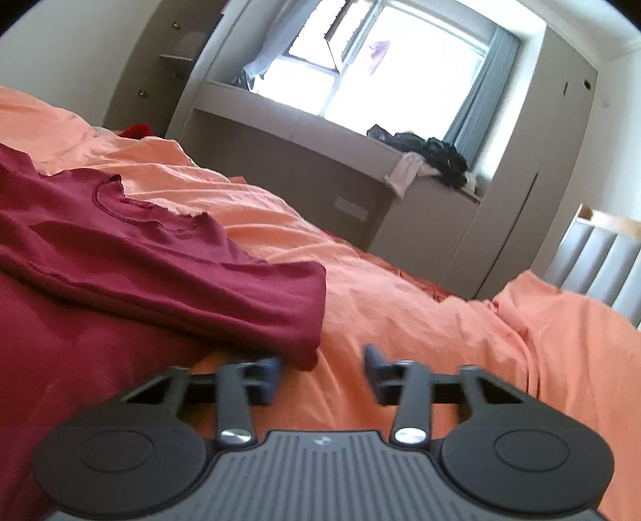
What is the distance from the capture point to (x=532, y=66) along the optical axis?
1.150m

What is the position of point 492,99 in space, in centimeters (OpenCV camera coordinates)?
(119.5, -128.4, 158.0)

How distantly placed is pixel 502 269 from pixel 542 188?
56.9 centimetres

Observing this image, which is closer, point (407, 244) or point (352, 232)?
point (407, 244)

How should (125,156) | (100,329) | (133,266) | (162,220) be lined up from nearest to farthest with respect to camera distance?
1. (100,329)
2. (133,266)
3. (162,220)
4. (125,156)

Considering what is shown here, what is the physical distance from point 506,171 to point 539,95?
602 millimetres

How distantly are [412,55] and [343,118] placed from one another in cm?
90.2

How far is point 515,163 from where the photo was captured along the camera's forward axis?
1349 mm

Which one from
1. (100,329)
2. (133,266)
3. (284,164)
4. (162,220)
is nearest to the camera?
(100,329)

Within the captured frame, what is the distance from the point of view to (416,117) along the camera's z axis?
2.084 metres

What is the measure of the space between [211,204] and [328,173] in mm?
1705

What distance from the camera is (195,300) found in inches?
5.91

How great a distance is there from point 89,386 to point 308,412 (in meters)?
0.106

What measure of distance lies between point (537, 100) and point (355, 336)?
1.943 m

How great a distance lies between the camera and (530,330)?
1.099 feet

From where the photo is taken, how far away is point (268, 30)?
61.00 inches

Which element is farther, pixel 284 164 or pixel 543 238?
pixel 284 164

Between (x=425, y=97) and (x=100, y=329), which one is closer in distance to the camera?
(x=100, y=329)

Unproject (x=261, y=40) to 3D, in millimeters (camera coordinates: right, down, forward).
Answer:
(-451, -1696, 1568)

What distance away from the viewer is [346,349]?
203 millimetres

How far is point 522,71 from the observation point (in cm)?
128.3

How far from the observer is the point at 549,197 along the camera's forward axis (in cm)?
136.6

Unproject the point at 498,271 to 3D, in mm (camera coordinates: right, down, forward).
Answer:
(1027, -50, 1550)
